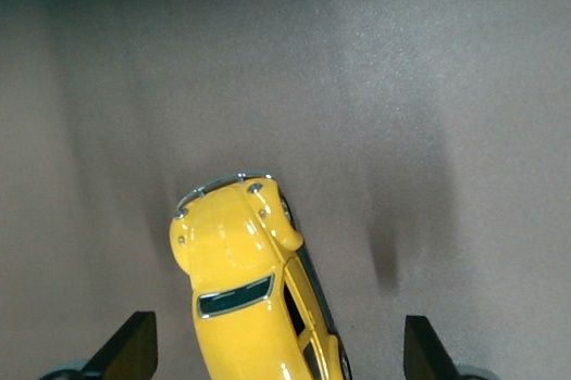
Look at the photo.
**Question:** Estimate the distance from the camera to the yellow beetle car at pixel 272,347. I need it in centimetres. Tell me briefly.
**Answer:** About 14.2cm.

